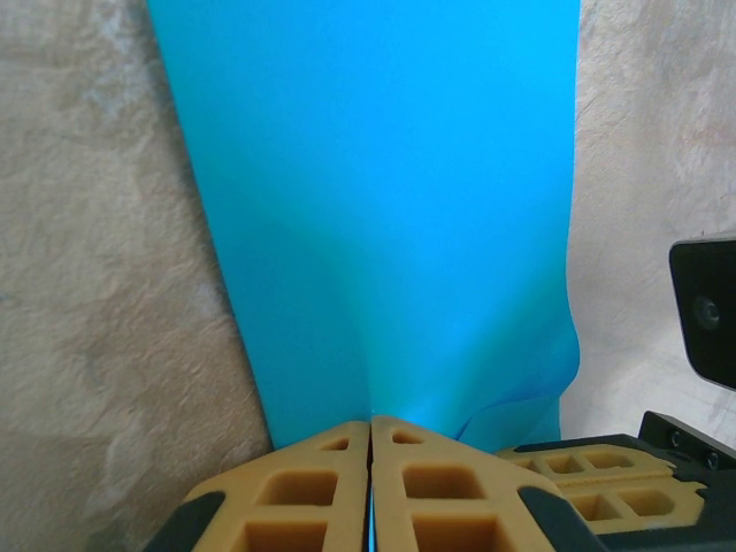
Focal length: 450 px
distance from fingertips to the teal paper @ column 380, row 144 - 5.9 cm.
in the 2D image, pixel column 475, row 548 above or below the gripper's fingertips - Below.
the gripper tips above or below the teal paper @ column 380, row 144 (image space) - Below.
